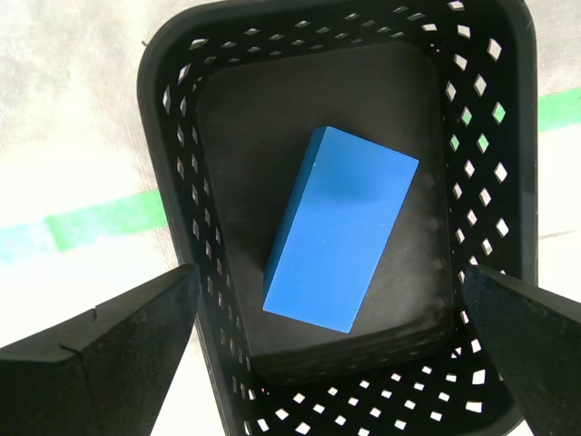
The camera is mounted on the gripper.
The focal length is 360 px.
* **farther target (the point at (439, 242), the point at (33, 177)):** point at (439, 242)
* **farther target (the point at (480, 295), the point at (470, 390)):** point at (470, 390)
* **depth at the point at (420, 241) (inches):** 8
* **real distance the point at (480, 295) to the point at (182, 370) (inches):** 7
